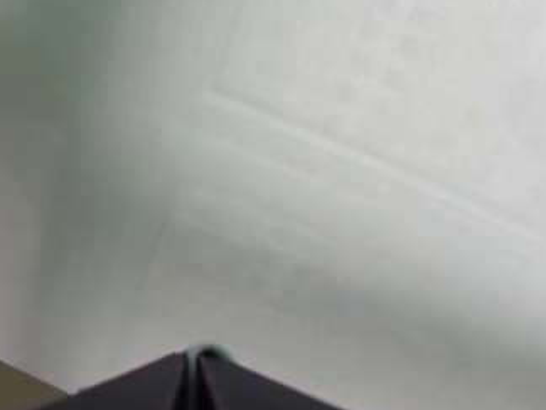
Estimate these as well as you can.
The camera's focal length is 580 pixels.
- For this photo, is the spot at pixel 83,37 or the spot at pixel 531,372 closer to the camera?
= spot at pixel 83,37
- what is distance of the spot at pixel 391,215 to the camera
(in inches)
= 14.2
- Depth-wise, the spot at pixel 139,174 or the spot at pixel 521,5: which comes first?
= spot at pixel 521,5
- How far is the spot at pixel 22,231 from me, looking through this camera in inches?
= 14.8
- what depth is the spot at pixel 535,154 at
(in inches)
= 13.3
